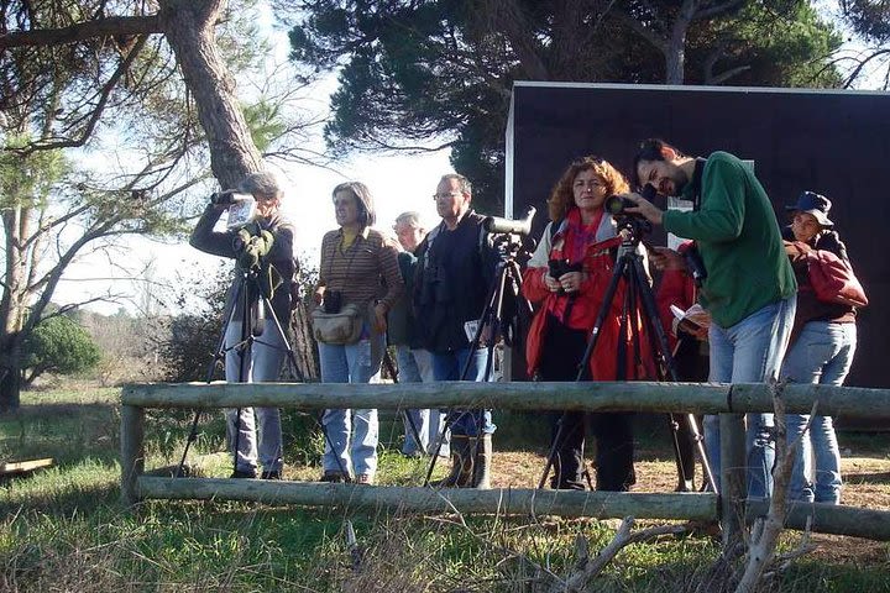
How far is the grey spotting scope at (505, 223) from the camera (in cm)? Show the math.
Edge pixels: (483, 226), (536, 213)
Physical span ≈ 27.0 cm
Apparent span = √((536 − 483)² + (226 − 213)²) = 55 px
Focal length ≈ 1120 px
Distance = focal length × physical span ÷ apparent span = 1120 × 27.0 ÷ 55 = 549.8 cm
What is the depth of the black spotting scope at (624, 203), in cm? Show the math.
Edge pixels: (606, 210), (656, 192)
Physical span ≈ 22.2 cm
Apparent span = √((656 − 606)² + (210 − 192)²) = 53 px
Distance = focal length × physical span ÷ apparent span = 1120 × 22.2 ÷ 53 = 469.1 cm
